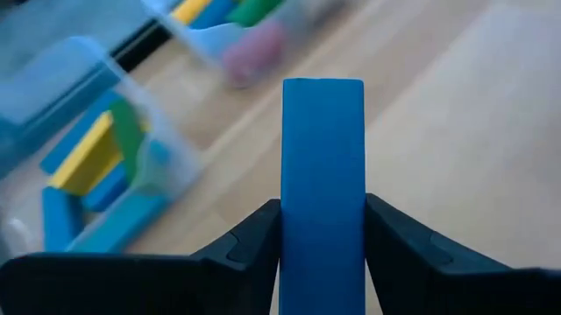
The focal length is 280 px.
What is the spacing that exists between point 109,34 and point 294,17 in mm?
226

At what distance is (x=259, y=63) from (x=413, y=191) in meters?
0.174

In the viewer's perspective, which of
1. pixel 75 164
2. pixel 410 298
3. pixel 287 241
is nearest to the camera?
pixel 410 298

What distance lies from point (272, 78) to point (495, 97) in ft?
0.637

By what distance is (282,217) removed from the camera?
0.301ft

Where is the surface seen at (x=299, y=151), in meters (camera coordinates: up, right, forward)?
(0.003, 0.005, 0.095)

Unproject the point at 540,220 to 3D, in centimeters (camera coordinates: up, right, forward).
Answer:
(-4.2, 17.7, 19.3)

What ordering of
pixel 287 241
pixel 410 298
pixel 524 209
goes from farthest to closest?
pixel 524 209
pixel 287 241
pixel 410 298

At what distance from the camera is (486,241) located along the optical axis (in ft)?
0.639

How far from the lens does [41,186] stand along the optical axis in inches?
10.97

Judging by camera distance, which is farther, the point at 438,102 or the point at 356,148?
the point at 438,102

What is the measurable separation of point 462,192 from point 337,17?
20.8 cm

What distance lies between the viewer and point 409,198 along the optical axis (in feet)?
0.704

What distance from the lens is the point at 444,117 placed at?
0.233m

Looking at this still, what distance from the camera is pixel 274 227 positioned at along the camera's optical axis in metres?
0.081

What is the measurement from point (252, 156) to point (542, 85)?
9.68 inches

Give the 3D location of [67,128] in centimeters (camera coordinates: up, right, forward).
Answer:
(3.5, -23.3, 30.2)

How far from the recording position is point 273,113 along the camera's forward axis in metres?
0.264

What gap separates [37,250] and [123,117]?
152 millimetres

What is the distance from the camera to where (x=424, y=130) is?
232 mm

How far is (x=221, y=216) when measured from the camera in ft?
0.773

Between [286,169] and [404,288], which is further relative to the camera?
[286,169]
